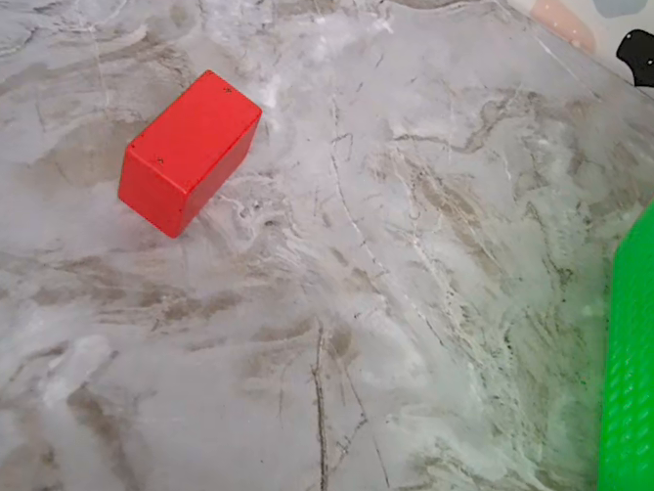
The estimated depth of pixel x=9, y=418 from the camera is 0.21 m.
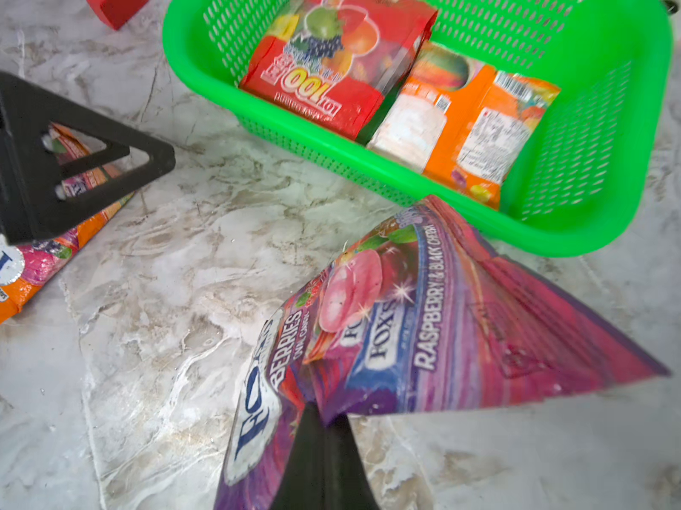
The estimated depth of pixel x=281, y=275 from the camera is 0.27 m.
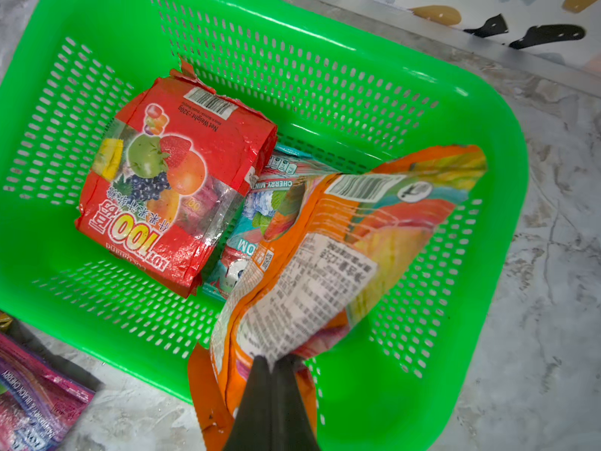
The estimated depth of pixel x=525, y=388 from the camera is 0.28 m.
